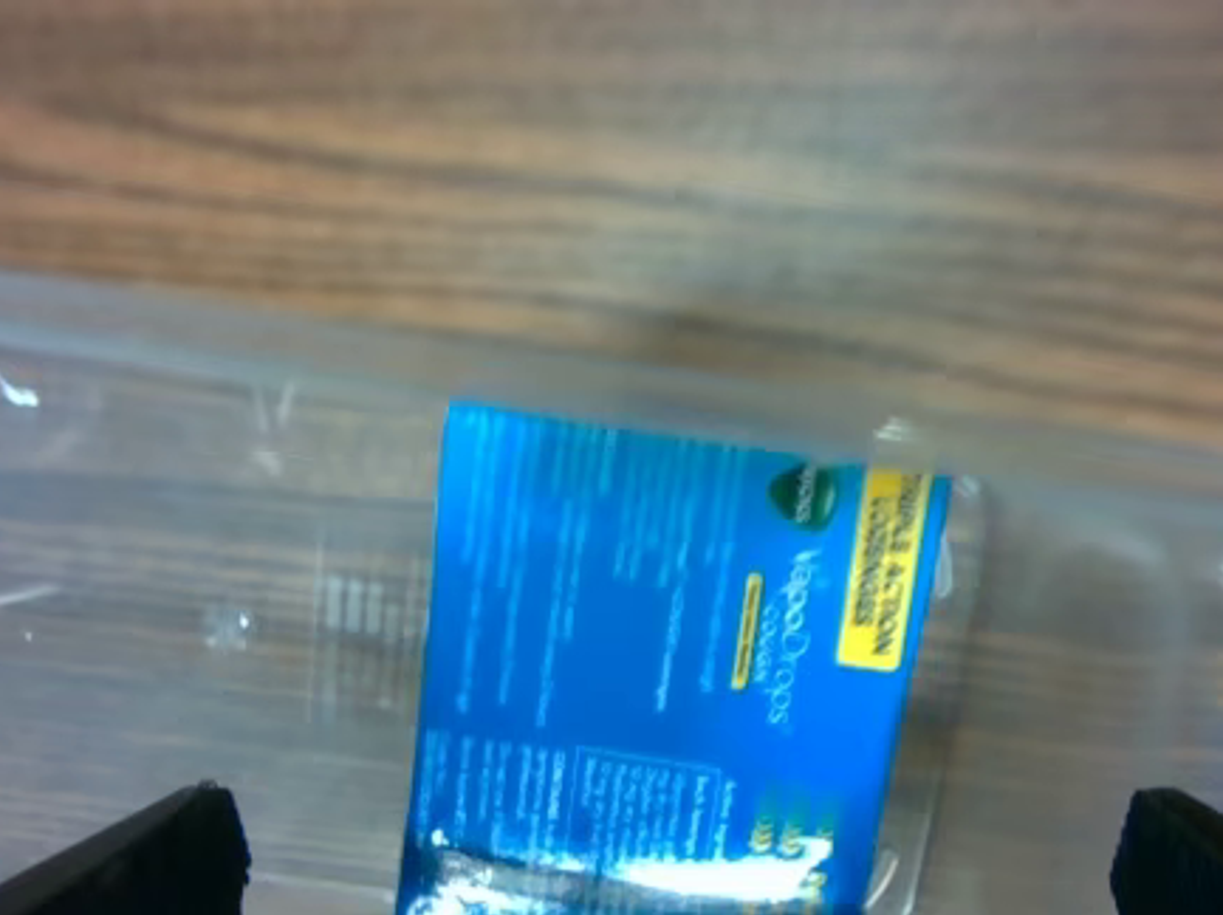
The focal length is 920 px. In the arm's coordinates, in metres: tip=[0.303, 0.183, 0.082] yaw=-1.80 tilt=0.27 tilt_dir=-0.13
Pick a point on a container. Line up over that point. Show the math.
Container: pixel (105, 475)
Where the gripper would land: (674, 700)
Gap right in the picture ≈ -0.117 m
Gap up in the picture ≈ 0.025 m
Picture right, in the arm's axes = (cos(yaw), sin(yaw)) = (cos(-1.80), sin(-1.80)) = (-0.227, -0.974)
Picture up, in the arm's axes = (-sin(yaw), cos(yaw)) = (0.974, -0.227)
Move = gap right · picture right + gap up · picture up = -0.117 · (-0.227, -0.974) + 0.025 · (0.974, -0.227) = (0.051, 0.108) m
Goal = tip + move = (0.303, 0.183) + (0.051, 0.108) = (0.354, 0.291) m
Length of the move = √(0.051² + 0.108²) = 0.119 m
Lined up already (within 0.02 m)? 0.119 ≥ 0.02, so no
